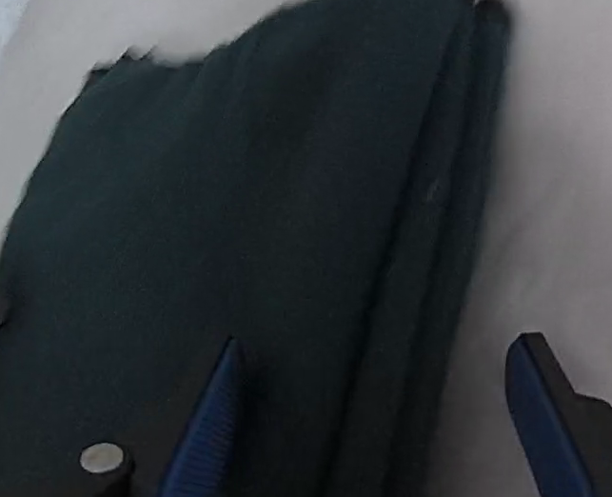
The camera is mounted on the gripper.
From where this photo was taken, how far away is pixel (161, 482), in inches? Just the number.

3.1

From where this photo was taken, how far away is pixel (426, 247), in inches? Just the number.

5.6

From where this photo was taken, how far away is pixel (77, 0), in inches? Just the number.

25.9

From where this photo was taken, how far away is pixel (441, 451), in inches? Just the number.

5.2

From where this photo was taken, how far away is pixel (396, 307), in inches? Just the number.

5.4

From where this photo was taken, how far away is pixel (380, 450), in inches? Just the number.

5.0

